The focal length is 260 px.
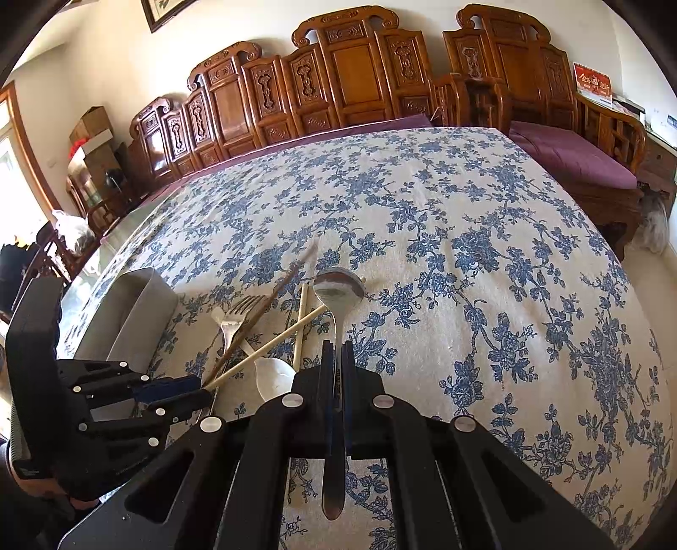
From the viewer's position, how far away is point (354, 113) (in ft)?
3.423

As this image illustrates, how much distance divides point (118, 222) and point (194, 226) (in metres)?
1.461

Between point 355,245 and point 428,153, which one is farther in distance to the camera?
point 428,153

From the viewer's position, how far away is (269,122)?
1.143 metres

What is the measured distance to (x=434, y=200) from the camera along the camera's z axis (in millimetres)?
303

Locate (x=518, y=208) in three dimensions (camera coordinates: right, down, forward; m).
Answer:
(0.228, -0.097, 0.258)

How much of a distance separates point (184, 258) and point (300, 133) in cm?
107.5

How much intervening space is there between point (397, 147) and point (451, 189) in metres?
0.210

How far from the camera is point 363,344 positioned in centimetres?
19.7

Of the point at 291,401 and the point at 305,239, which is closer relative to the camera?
the point at 291,401

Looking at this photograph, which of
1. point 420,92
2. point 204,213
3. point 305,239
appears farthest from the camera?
point 420,92

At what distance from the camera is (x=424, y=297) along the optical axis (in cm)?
21.2

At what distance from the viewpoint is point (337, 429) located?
0.248 ft

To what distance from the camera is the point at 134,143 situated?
4.315ft

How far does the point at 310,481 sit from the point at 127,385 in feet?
0.503

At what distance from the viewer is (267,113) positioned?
1.116m

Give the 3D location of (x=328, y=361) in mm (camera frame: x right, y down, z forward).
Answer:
(-3, 31, 105)

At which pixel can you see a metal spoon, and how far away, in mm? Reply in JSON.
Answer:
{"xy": [338, 291], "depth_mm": 146}
